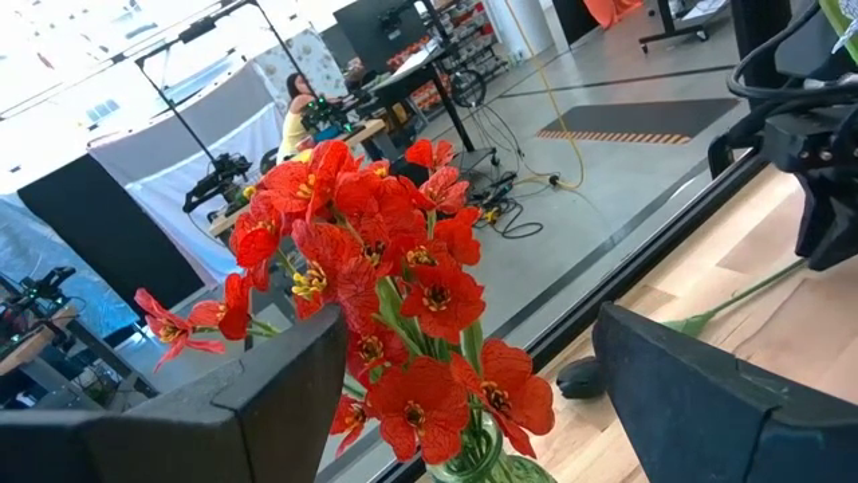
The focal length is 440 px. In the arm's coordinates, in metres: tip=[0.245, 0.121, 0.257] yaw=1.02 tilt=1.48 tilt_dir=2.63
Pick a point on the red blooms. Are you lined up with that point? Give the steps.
Red blooms: at (436, 298)
Spot straight below the gripper: below the picture
Error right in the picture ~ -0.016 m
Error up in the picture ~ 0.037 m
Picture right, in the arm's axes = (cos(yaw), sin(yaw)) = (cos(1.02), sin(1.02)) = (0.523, 0.852)
Picture up, in the arm's axes = (-sin(yaw), cos(yaw)) = (-0.852, 0.523)
Move = error right * picture right + error up * picture up = -0.016 * (0.523, 0.852) + 0.037 * (-0.852, 0.523) = (-0.040, 0.006) m
New position = tip + move = (0.245, 0.121) + (-0.040, 0.006) = (0.205, 0.127) m
Length of the move = sqrt((-0.040)**2 + 0.006**2) = 0.040 m
Lined up (within 0.02 m)? 0.040 >= 0.02, so no
